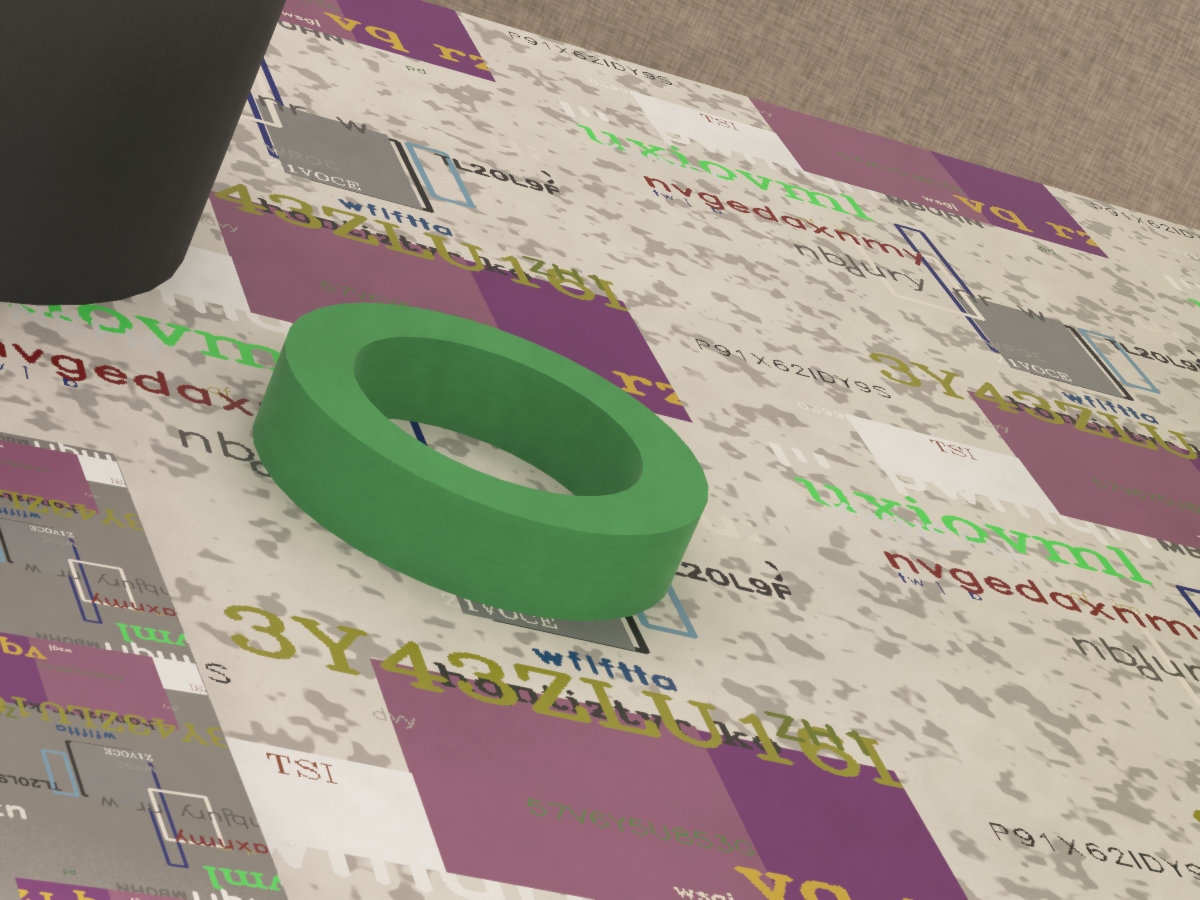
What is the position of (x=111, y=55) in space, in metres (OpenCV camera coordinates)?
(-0.117, -0.095, 0.772)

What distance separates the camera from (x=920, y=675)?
806 millimetres

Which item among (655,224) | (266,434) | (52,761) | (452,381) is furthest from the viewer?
(655,224)

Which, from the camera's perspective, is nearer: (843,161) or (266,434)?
(266,434)

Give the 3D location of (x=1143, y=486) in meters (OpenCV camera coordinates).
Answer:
(0.168, 0.011, 0.997)

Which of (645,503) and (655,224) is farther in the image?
(655,224)

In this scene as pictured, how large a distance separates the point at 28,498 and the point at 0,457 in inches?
0.66

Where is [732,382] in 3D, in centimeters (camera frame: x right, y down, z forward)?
(3.9, -2.0, 94.1)

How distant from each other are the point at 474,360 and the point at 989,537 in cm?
17.2

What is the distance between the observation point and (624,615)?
77.0 cm

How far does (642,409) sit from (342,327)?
0.270ft

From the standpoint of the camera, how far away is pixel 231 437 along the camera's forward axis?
77.7cm

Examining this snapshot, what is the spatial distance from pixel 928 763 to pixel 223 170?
299 mm

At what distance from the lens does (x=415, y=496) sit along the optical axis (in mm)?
739

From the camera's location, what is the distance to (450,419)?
0.83 meters

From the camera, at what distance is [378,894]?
0.62 metres

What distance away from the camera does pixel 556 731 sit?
70.6cm

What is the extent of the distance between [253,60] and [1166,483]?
13.45 inches

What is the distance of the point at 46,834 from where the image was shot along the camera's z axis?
57.2 cm

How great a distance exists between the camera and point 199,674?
0.65 m

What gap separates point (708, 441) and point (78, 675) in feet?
0.99

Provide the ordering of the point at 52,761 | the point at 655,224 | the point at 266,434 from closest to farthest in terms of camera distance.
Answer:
the point at 52,761, the point at 266,434, the point at 655,224
